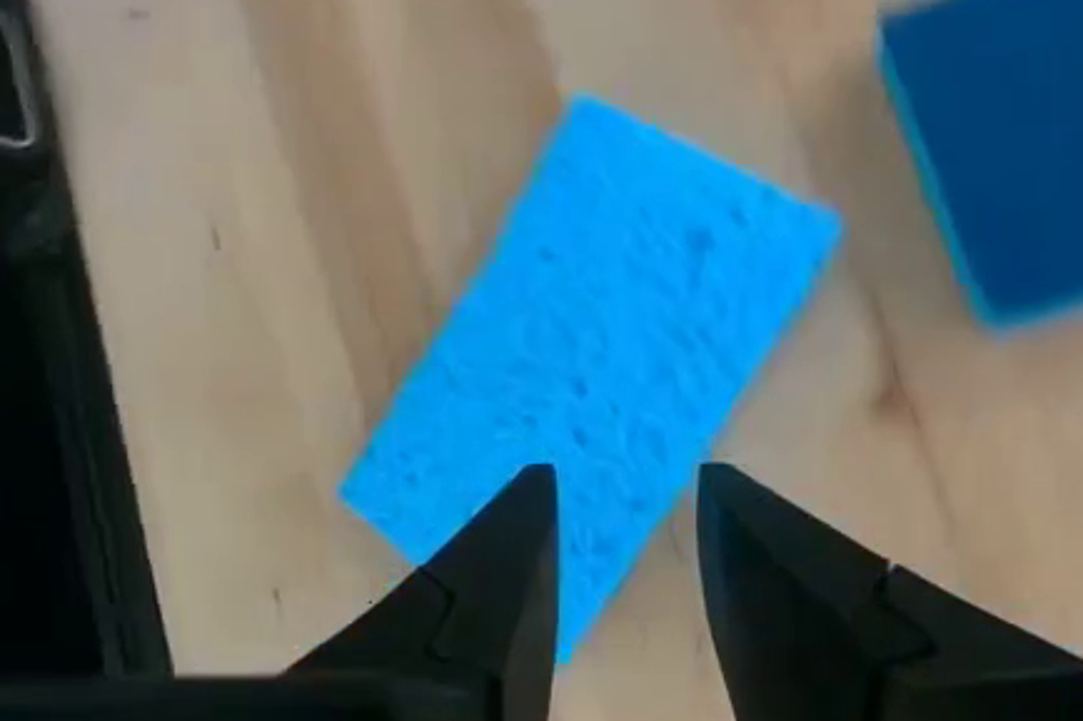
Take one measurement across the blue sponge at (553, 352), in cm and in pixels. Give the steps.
Actual span ~ 6.2 cm
Edge pixels: (460, 297), (709, 445)
Apparent span = sqrt((709 - 460)**2 + (445 - 297)**2) = 290 px
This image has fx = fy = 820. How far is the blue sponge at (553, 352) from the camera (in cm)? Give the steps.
Distance = focal length * actual span / apparent span = 820 * 6.2 / 290 = 17.5 cm
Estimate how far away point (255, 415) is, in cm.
20.6
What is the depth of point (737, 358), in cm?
16.0
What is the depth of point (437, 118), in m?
0.198
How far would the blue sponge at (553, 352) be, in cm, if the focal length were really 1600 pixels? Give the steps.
Distance = focal length * actual span / apparent span = 1600 * 6.2 / 290 = 34.2 cm
